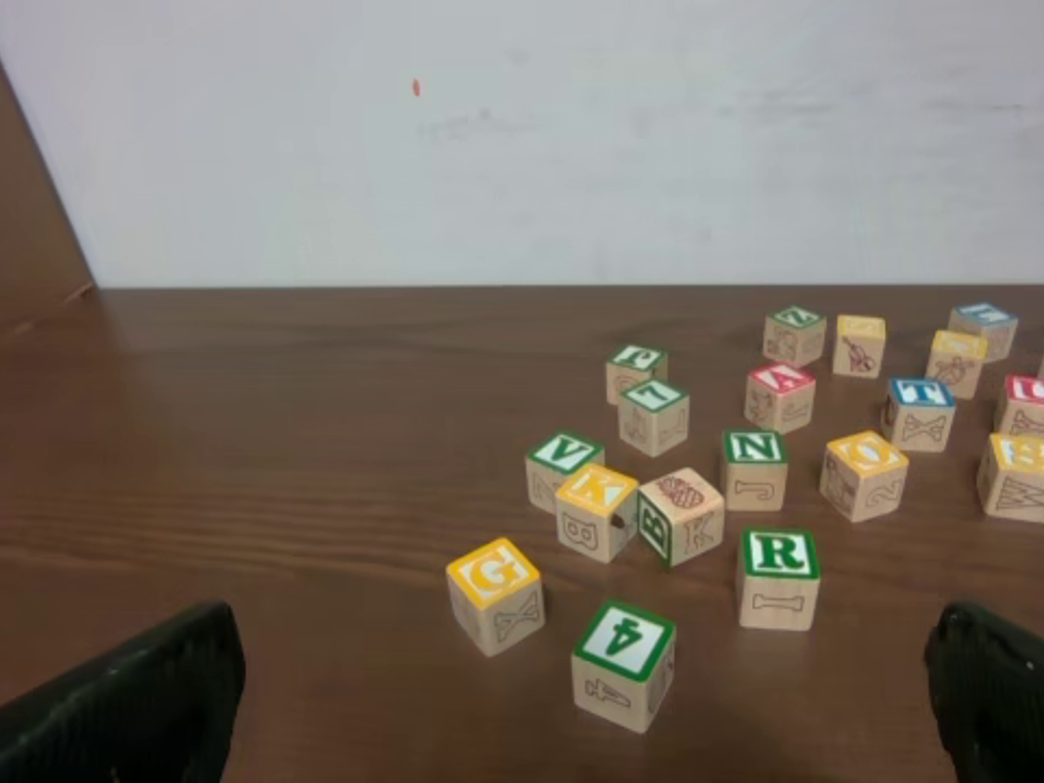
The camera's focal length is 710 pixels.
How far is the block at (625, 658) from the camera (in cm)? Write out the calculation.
True size ≈ 4.1 cm
Edge pixels: (602, 715), (646, 611)
Size in pixels = √((646 − 602)² + (715 − 611)²) = 113 px
Depth = focal length × true size ÷ size in pixels = 710 × 4.1 ÷ 113 = 25.8 cm
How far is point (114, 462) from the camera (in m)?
0.429
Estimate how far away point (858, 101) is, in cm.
52.8
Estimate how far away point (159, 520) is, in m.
0.378
